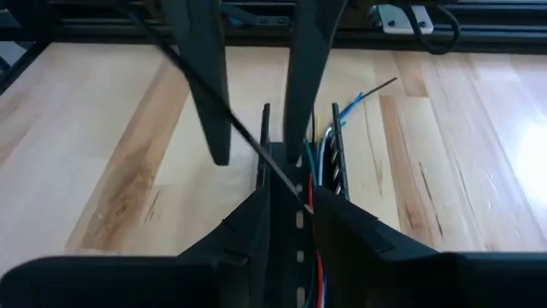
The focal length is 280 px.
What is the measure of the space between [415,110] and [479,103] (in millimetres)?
62

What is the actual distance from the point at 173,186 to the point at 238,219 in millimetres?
156

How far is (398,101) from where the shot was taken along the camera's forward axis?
10.09 inches

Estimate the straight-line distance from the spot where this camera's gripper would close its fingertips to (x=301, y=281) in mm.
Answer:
85

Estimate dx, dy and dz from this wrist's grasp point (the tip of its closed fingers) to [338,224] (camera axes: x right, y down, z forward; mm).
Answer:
(7, 1, -33)

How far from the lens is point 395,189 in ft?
0.67

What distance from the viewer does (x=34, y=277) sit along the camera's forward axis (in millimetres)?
34

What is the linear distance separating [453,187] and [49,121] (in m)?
0.35

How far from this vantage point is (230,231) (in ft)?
0.22

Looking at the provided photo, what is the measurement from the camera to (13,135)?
0.824ft

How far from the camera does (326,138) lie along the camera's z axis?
22.6 centimetres

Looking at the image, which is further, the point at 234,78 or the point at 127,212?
the point at 234,78

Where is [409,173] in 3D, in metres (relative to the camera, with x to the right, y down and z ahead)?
(0.105, 0.014, 0.211)

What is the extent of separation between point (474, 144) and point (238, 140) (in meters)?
0.20

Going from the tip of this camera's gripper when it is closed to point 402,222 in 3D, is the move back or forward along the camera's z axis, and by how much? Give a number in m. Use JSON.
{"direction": "forward", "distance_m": 0.079}

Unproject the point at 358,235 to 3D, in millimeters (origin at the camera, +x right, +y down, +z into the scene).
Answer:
(20, 19, 66)

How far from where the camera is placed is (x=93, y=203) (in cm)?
21.1

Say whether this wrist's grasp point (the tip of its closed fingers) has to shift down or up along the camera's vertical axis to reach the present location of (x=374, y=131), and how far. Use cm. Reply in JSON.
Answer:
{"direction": "up", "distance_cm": 3.9}

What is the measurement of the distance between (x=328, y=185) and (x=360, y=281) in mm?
142

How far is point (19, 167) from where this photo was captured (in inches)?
9.08

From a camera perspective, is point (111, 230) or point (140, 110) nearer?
point (111, 230)

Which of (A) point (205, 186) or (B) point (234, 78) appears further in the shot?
(B) point (234, 78)

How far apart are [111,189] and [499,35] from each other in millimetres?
393

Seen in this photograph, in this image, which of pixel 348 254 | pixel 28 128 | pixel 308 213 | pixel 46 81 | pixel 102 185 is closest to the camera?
pixel 348 254

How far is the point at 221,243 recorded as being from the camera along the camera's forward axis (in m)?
0.06

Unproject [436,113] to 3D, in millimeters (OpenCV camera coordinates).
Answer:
(147, -37, 247)

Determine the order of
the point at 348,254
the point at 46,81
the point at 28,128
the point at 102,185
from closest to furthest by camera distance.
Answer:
the point at 348,254, the point at 102,185, the point at 28,128, the point at 46,81
